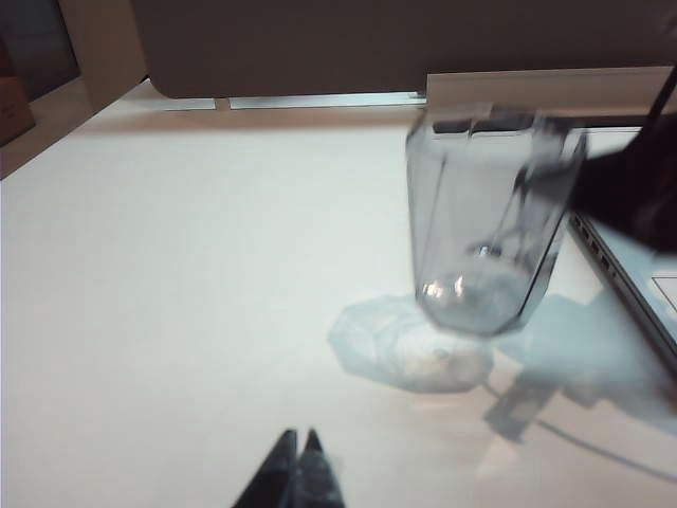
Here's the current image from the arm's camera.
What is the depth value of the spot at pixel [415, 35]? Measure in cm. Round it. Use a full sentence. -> The spot at pixel [415, 35] appears at a camera distance of 70 centimeters.
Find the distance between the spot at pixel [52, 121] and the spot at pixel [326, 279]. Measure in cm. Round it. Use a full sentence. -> Between the spot at pixel [52, 121] and the spot at pixel [326, 279], the distance is 316 centimeters.
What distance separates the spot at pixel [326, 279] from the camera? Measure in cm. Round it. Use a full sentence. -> From where the picture was taken, the spot at pixel [326, 279] is about 39 centimeters away.
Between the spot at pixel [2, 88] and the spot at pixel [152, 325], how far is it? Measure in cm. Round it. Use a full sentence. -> The straight-line distance between the spot at pixel [152, 325] and the spot at pixel [2, 88] is 300 centimeters.
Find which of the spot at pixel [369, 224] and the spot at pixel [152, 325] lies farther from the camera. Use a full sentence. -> Between the spot at pixel [369, 224] and the spot at pixel [152, 325], the object deeper in the scene is the spot at pixel [369, 224].
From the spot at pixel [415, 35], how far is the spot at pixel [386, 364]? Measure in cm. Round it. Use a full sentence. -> The segment joining the spot at pixel [415, 35] and the spot at pixel [386, 364] has a length of 55 centimeters.
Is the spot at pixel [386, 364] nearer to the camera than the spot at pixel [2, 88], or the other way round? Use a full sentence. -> Checking the spot at pixel [2, 88] against the spot at pixel [386, 364], the one with less depth is the spot at pixel [386, 364].
